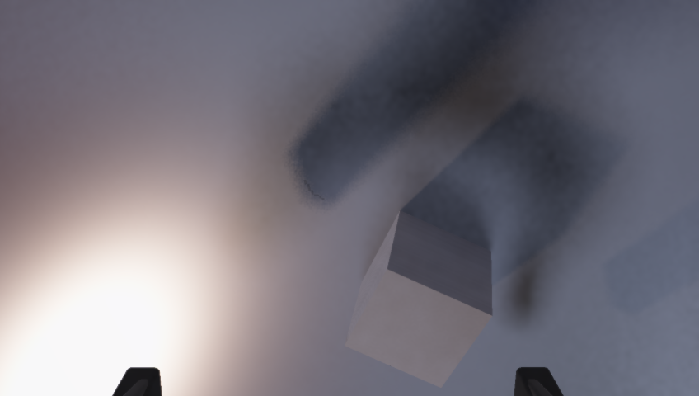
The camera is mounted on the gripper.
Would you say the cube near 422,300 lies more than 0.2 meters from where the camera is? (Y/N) N
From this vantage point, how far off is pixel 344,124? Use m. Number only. 0.161
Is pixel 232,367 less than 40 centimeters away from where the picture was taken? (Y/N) Y
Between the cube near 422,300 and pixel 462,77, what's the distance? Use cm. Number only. 5.2
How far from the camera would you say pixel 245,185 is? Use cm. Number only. 17.5
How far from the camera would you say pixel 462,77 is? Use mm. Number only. 150
